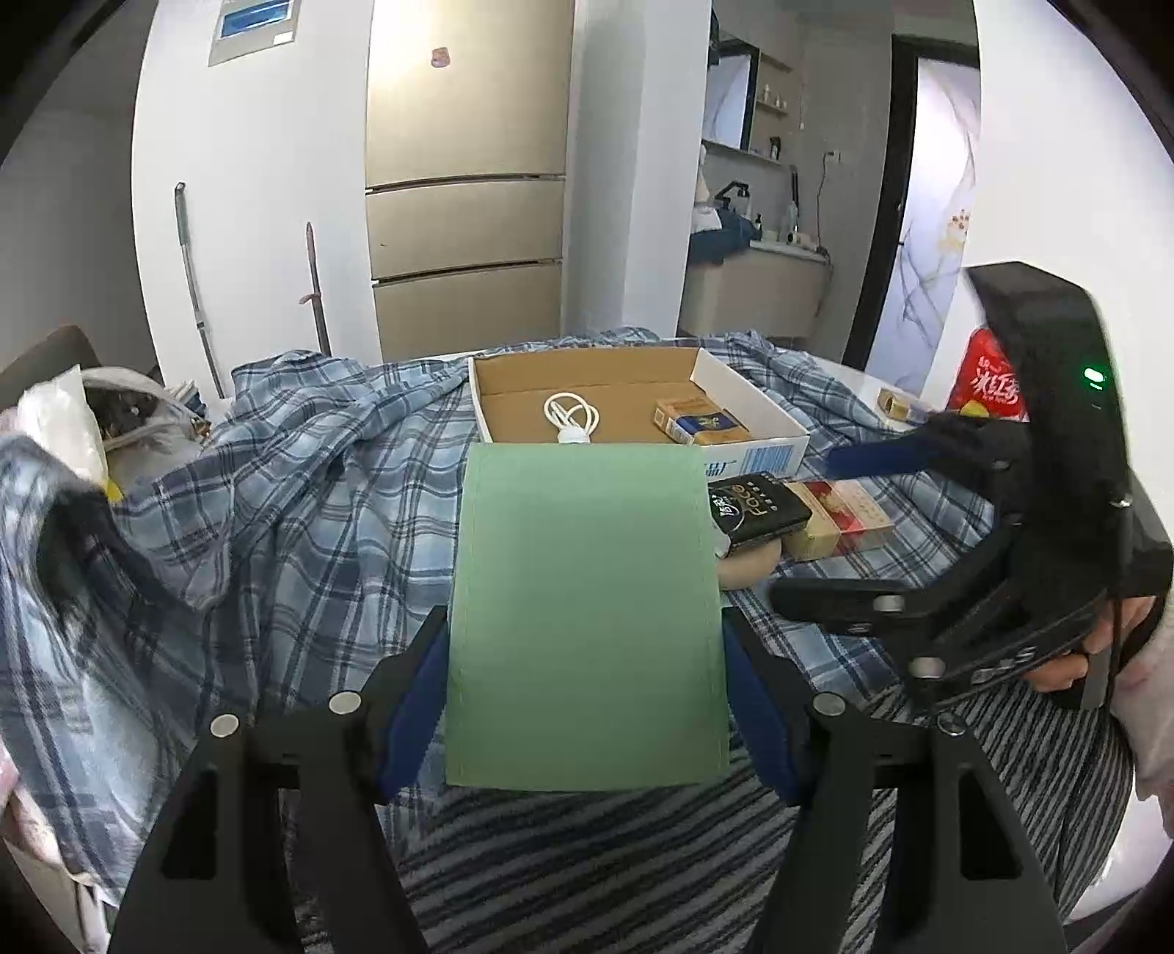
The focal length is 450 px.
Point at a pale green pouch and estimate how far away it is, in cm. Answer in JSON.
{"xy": [585, 654], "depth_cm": 10.6}
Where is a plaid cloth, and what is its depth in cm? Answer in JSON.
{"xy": [250, 584], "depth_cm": 19.5}
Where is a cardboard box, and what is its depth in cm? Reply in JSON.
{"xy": [625, 382], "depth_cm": 45.0}
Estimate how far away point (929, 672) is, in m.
0.089
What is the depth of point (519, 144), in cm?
88.7
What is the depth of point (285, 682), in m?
0.163
